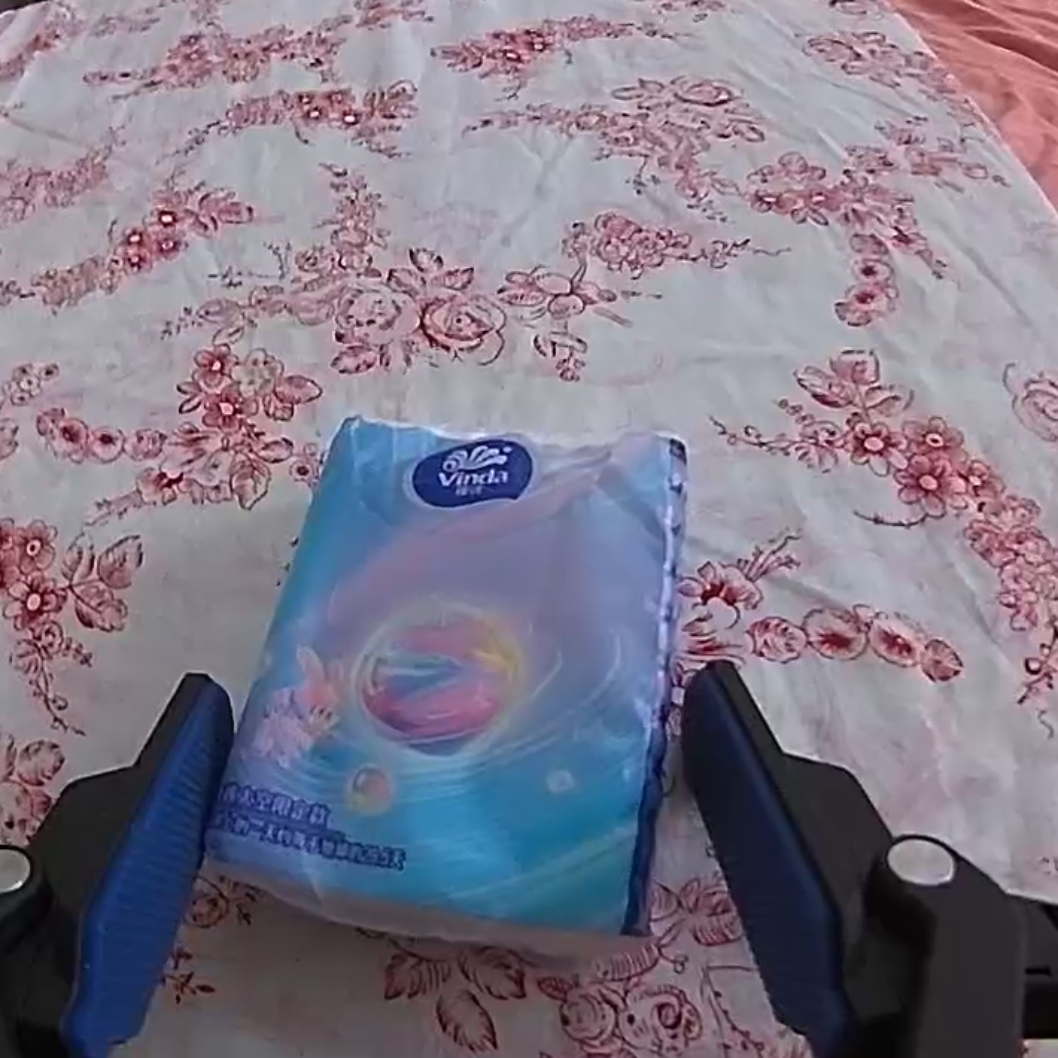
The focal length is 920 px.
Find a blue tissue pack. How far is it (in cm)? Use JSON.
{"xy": [452, 720], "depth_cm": 10.5}
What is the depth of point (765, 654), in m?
0.128
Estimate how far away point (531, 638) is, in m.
0.110
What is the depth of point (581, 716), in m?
0.104
